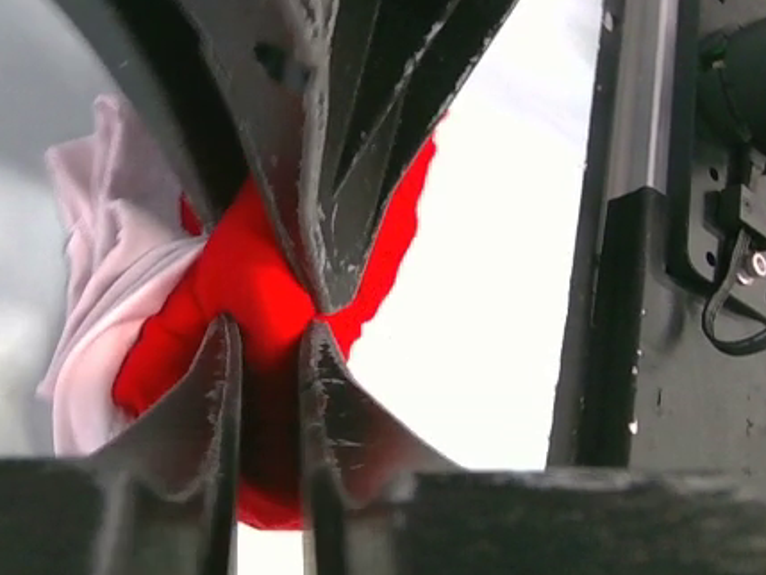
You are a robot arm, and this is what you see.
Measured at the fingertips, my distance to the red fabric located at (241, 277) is 19 mm.
